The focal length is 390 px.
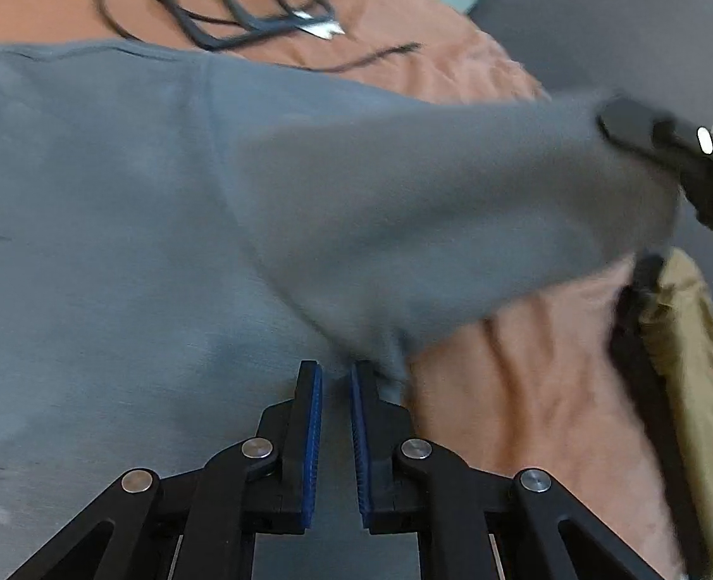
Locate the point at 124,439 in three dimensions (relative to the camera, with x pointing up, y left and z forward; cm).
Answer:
(-4.6, 6.8, 9.6)

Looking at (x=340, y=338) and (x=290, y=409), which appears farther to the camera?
(x=340, y=338)

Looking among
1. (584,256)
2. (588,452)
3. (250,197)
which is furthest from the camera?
(588,452)

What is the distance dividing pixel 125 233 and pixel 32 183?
5.0 cm

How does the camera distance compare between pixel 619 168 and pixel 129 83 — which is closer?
pixel 619 168

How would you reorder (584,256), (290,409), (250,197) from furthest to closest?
(250,197) → (584,256) → (290,409)

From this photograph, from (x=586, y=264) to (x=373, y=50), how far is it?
0.809ft

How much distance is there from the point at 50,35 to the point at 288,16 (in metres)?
0.173

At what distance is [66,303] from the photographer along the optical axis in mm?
106

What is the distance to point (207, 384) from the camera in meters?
0.118

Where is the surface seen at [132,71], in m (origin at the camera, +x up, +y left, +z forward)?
(0.116, 0.118, 0.158)

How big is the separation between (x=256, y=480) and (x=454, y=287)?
9.9 cm

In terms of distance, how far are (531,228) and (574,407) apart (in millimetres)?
126

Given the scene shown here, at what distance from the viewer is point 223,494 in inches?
2.45

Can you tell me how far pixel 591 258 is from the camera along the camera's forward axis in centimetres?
13.0

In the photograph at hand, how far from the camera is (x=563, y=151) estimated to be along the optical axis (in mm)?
111

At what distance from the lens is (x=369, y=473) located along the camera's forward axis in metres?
0.076

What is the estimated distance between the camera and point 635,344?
22.4 centimetres

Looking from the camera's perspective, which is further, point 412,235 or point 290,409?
point 412,235

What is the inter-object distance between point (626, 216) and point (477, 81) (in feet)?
0.895

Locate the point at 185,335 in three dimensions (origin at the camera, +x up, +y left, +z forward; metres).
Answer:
(-0.016, 0.057, 0.122)

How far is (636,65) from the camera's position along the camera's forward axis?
2.452 ft

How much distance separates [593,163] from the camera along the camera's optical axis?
0.110m
